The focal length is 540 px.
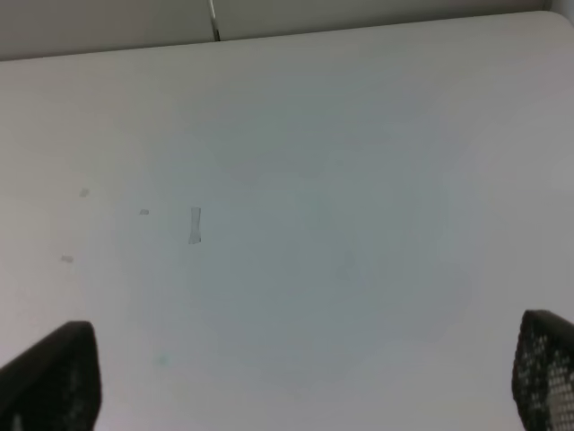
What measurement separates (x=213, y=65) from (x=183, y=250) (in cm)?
26.3

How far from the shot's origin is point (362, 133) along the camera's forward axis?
53.6 cm

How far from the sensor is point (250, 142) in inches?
21.29

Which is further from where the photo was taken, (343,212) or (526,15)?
(526,15)

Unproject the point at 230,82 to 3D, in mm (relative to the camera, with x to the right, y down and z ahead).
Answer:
(-62, -153, 605)

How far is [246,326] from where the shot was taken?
413 millimetres

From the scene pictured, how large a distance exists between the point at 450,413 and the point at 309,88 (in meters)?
0.361

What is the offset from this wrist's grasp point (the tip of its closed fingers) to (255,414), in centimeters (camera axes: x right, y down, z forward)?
(-2.6, 10.2, 25.2)

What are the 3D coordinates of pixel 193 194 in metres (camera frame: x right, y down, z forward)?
(-0.086, -0.023, 0.502)

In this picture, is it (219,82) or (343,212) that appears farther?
(219,82)

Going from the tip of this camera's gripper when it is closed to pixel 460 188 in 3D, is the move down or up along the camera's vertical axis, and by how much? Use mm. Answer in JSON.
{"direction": "up", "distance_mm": 58}

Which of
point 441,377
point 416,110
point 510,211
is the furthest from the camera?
point 416,110

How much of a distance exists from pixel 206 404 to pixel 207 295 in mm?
87

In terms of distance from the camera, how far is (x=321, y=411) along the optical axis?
36.8 centimetres

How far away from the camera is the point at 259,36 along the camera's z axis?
654mm

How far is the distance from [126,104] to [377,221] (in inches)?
12.23

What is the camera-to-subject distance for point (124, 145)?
55.2 cm

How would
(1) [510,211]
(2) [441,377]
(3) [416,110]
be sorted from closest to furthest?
(2) [441,377] → (1) [510,211] → (3) [416,110]

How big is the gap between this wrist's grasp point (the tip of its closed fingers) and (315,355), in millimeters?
283

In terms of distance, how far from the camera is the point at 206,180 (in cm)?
51.2

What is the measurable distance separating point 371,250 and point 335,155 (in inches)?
4.57

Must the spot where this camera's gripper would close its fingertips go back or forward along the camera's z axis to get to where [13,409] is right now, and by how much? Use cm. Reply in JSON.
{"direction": "back", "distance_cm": 3.4}

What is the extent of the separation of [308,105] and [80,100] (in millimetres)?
256

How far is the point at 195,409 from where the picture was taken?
0.377m

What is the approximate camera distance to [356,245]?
0.451 meters

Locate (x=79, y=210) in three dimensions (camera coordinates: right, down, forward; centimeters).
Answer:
(-19.0, -0.8, 50.1)
